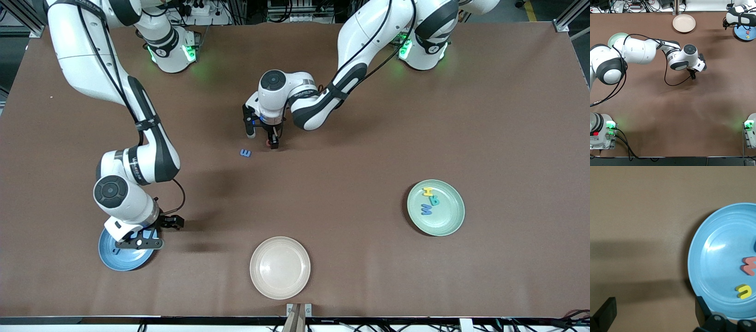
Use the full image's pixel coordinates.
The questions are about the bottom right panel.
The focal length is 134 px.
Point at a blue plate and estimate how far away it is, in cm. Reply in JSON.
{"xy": [695, 255], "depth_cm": 22.4}
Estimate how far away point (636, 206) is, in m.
0.226
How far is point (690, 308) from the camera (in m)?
0.240
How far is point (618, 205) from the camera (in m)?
0.223
